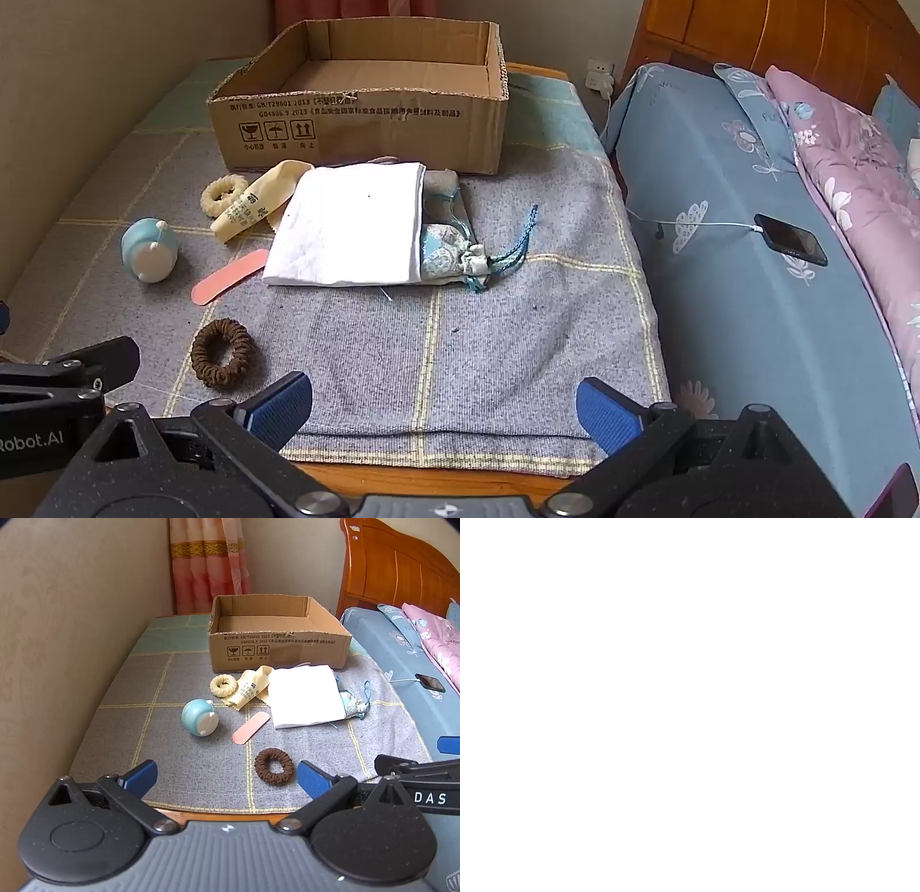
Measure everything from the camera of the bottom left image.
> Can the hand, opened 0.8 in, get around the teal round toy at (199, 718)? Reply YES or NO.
NO.
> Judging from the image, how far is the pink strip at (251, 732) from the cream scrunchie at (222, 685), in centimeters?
That's roughly 10.0 cm.
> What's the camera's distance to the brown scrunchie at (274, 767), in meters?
That's 0.246 m.
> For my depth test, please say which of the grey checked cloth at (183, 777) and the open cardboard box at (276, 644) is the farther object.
The more distant is the open cardboard box.
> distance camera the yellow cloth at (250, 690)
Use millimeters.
302 mm from the camera.
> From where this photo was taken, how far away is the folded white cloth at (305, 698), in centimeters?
Depth: 29.2 cm.
